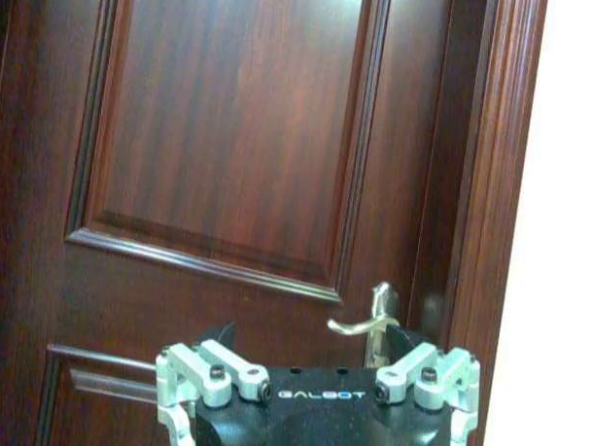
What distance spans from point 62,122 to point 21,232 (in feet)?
0.446

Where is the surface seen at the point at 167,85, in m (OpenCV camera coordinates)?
(-0.202, -0.160, 0.491)

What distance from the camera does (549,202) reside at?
0.474 meters

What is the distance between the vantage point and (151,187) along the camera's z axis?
0.491 m

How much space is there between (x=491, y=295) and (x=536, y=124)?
8.19 inches

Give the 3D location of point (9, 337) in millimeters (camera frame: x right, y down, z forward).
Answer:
(-429, 128, 463)

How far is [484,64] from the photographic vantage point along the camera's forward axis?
1.546 ft

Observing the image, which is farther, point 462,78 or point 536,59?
point 462,78

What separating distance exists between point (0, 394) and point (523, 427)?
78.4 cm

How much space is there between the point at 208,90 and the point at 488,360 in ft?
1.671

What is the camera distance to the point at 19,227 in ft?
1.511

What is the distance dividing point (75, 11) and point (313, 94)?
0.373 meters

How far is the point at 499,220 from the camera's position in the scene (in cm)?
44.4

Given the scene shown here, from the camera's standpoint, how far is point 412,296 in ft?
1.761

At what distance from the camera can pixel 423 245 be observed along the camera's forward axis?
533 millimetres

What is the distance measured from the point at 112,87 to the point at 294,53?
0.934 feet

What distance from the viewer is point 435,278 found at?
49.3 cm

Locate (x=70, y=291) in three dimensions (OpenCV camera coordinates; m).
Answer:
(-0.346, 0.079, 0.475)

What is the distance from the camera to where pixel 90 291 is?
48.0 centimetres
